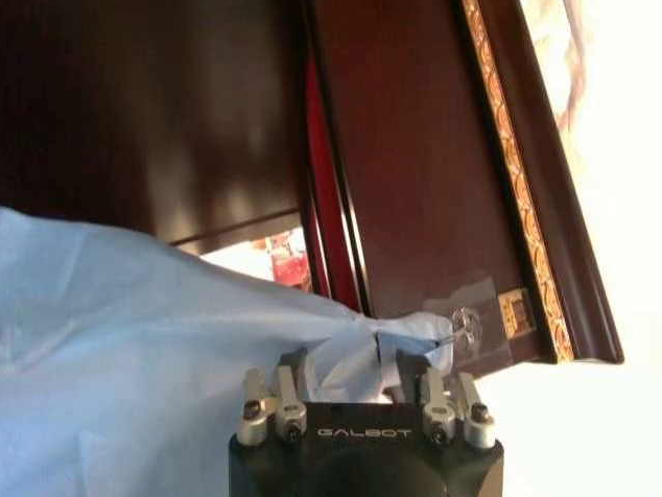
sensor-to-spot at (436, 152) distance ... 294 millimetres
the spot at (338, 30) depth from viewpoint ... 310 millimetres
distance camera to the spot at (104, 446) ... 213 millimetres
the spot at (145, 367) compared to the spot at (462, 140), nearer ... the spot at (145, 367)
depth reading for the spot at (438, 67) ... 310 millimetres
